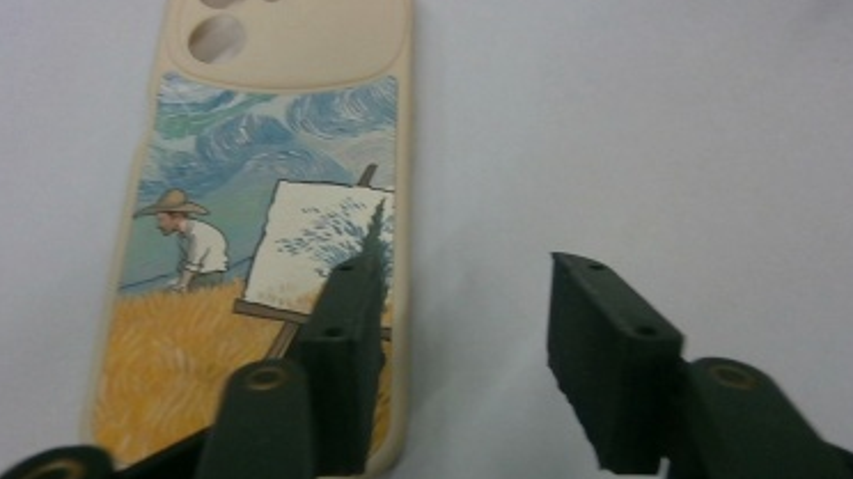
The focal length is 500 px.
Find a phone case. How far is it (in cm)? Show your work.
Location: (274, 166)
Edge pixels: (125, 220), (407, 228)
Size in the image = √((407 − 125)² + (228 − 220)²) = 282 px
Physical size ≈ 7.9 cm
Depth = focal length × physical size ÷ size in the image = 500 × 7.9 ÷ 282 = 14.0 cm
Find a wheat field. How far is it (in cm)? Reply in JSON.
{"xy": [182, 342], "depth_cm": 12.7}
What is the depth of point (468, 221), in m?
0.157
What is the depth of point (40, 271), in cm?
14.7
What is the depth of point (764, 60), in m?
0.180
